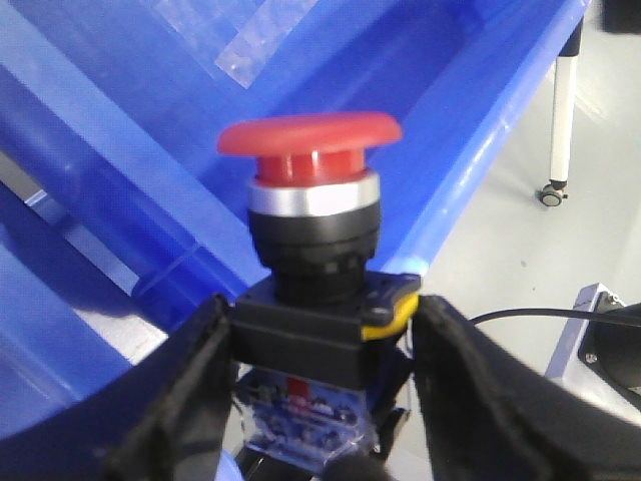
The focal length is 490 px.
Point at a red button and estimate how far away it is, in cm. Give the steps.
Pixel: (303, 150)
Edges: (308, 115), (312, 184)
Span in the image = sqrt((312 - 308)**2 + (184 - 115)**2) = 69 px
Real span ~ 1.4 cm
Depth = focal length * real span / span in the image = 490 * 1.4 / 69 = 9.9 cm
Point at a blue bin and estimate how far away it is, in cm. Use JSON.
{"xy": [121, 90], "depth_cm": 31.3}
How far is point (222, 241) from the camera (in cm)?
15.5
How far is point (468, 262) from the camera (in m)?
1.273
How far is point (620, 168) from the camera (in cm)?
164.7
